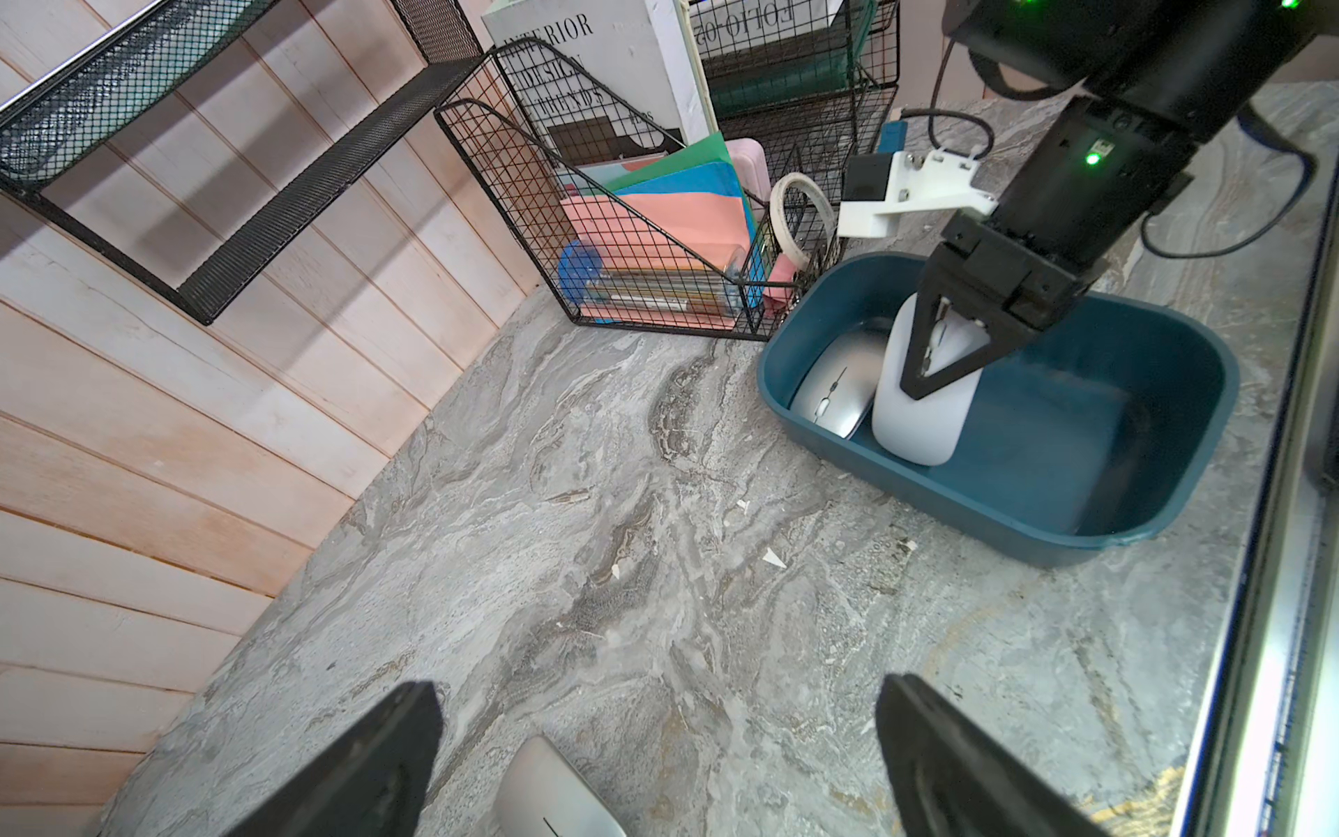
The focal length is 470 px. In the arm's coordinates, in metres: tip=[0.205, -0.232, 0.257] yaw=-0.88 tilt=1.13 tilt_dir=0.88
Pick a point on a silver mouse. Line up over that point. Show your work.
Silver mouse: pixel (830, 393)
Spot straight below the gripper: (815, 756)
Gap right in the image ≈ 0.059 m
Gap up in the image ≈ 0.222 m
Image right, in the arm's axes = (cos(yaw), sin(yaw)) = (cos(-0.88), sin(-0.88)) = (0.637, -0.771)
Image up, in the arm's axes = (-sin(yaw), cos(yaw)) = (0.771, 0.637)
Move = gap right × image right + gap up × image up = 0.059 × (0.637, -0.771) + 0.222 × (0.771, 0.637) = (0.209, 0.096) m
Goal = tip + move = (0.205, -0.232) + (0.209, 0.096) = (0.414, -0.136) m
Length of the move = √(0.209² + 0.096²) = 0.230 m
Already lined up (within 0.02 m)? 0.230 ≥ 0.02, so no
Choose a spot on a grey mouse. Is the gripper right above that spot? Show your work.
Grey mouse: pixel (559, 789)
Spot straight below the gripper: (815, 756)
Gap right in the image ≈ -0.162 m
Gap up in the image ≈ -0.014 m
Image right, in the arm's axes = (cos(yaw), sin(yaw)) = (cos(-0.88), sin(-0.88)) = (0.637, -0.771)
Image up, in the arm's axes = (-sin(yaw), cos(yaw)) = (0.771, 0.637)
Move = gap right × image right + gap up × image up = -0.162 × (0.637, -0.771) + (-0.014) × (0.771, 0.637) = (-0.114, 0.116) m
Goal = tip + move = (0.205, -0.232) + (-0.114, 0.116) = (0.091, -0.116) m
Length of the move = √((-0.114)² + 0.116²) = 0.163 m
Lined up (within 0.02 m)? 0.163 ≥ 0.02, so no
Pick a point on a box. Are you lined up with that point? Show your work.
Box: pixel (978, 517)
Spot straight below the gripper: (815, 756)
Gap right in the image ≈ 0.116 m
Gap up in the image ≈ 0.101 m
Image right, in the arm's axes = (cos(yaw), sin(yaw)) = (cos(-0.88), sin(-0.88)) = (0.637, -0.771)
Image up, in the arm's axes = (-sin(yaw), cos(yaw)) = (0.771, 0.637)
Move = gap right × image right + gap up × image up = 0.116 × (0.637, -0.771) + 0.101 × (0.771, 0.637) = (0.152, -0.025) m
Goal = tip + move = (0.205, -0.232) + (0.152, -0.025) = (0.357, -0.257) m
Length of the move = √(0.152² + (-0.025)²) = 0.154 m
Lined up (within 0.02 m)? 0.154 ≥ 0.02, so no
